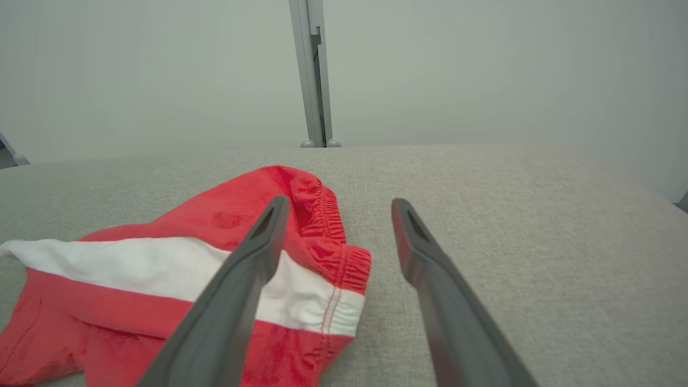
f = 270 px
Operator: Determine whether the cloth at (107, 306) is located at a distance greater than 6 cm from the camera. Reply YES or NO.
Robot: YES
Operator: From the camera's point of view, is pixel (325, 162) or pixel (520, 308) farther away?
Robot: pixel (325, 162)
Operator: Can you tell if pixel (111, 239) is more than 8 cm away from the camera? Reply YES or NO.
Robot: YES
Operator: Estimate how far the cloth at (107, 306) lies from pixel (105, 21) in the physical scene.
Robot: about 72.7 cm
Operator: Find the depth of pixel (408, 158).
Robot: about 34.8 cm
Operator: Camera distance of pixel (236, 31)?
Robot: about 55.8 cm
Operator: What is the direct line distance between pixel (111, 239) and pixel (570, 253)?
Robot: about 34.3 cm
